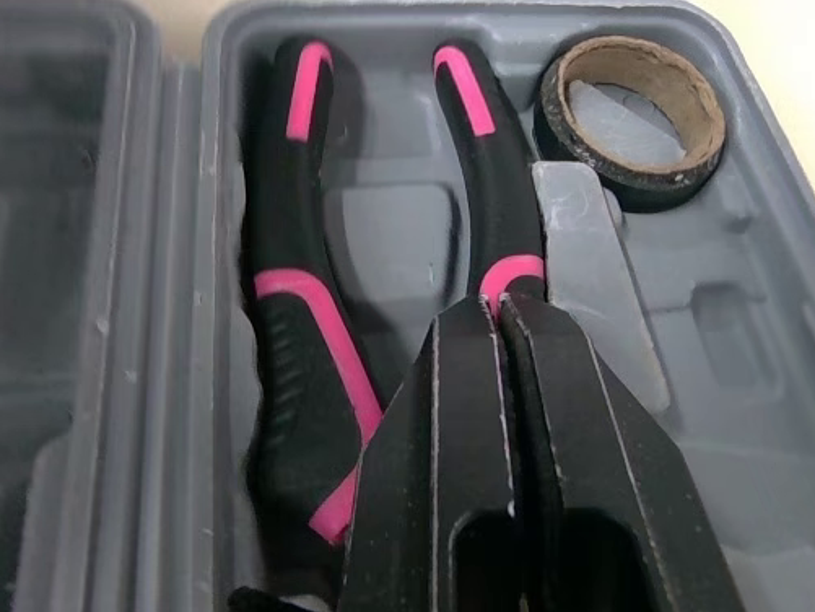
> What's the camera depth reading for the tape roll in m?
about 0.140 m
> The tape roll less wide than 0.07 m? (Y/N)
Y
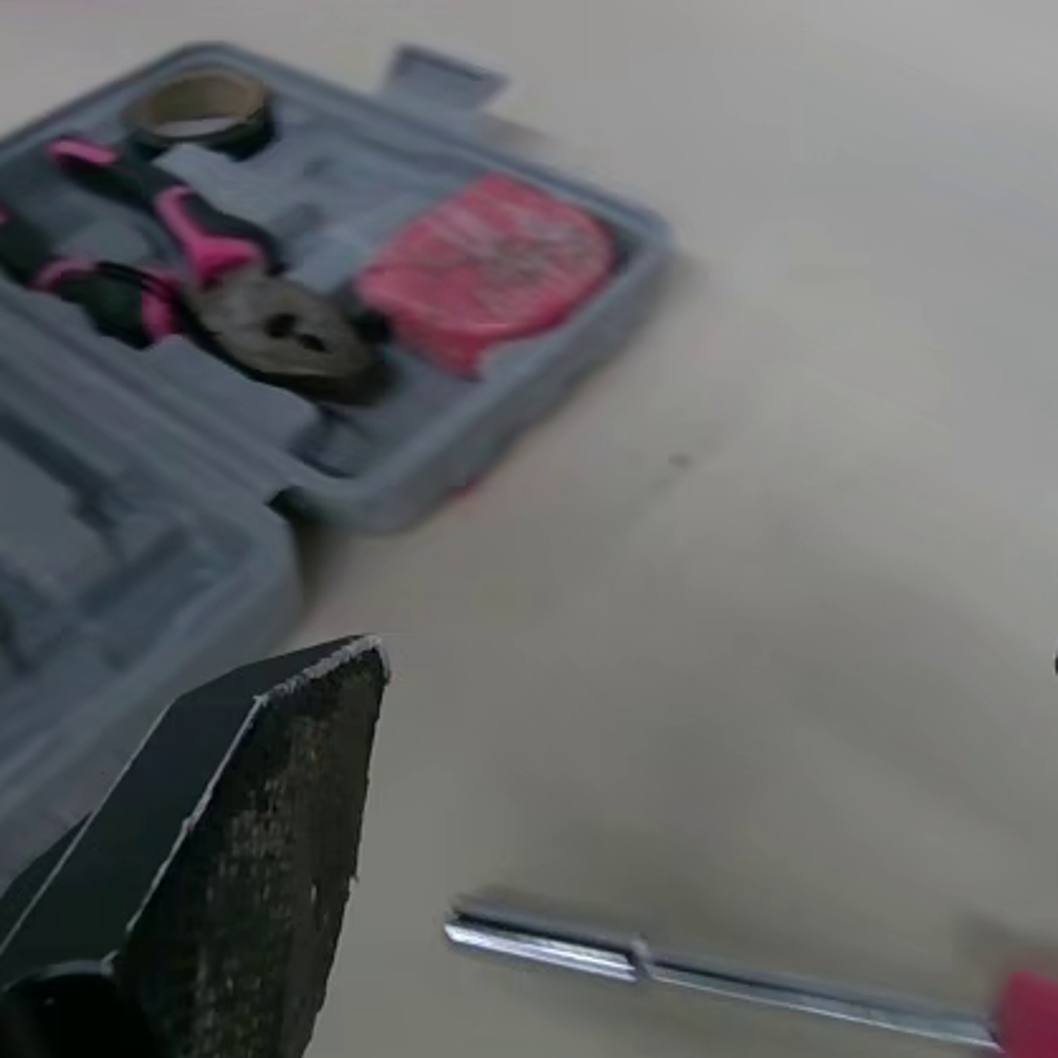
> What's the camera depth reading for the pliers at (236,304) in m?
about 0.255 m
